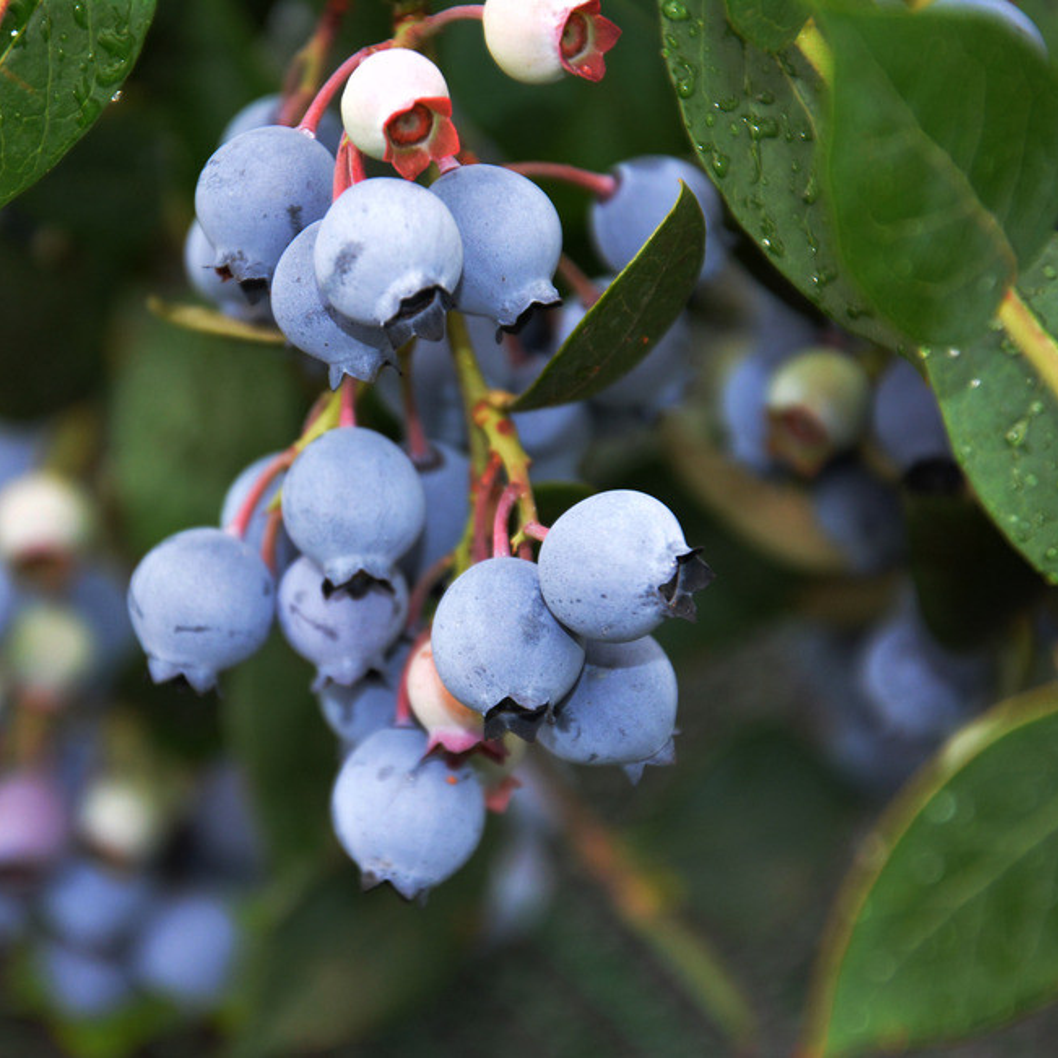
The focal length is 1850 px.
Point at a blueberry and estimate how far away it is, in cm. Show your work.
Position in the image: (502, 646)
Edges: (475, 564), (533, 730)
Size in the image = √((533 - 475)² + (730 - 564)²) = 176 px
True size ≈ 1.6 cm
Distance from the camera = focal length × true size / size in the image = 1850 × 1.6 / 176 = 16.8 cm
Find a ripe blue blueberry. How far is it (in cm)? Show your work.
Position in the image: (620, 566)
Edges: (540, 564), (711, 571)
Size in the image = √((711 - 540)² + (571 - 564)²) = 171 px
True size ≈ 1.5 cm
Distance from the camera = focal length × true size / size in the image = 1850 × 1.5 / 171 = 16.2 cm
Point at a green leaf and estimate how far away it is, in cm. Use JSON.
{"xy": [1036, 421], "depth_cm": 17.5}
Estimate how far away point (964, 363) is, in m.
0.175
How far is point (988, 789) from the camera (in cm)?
16.5
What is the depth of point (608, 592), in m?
0.164
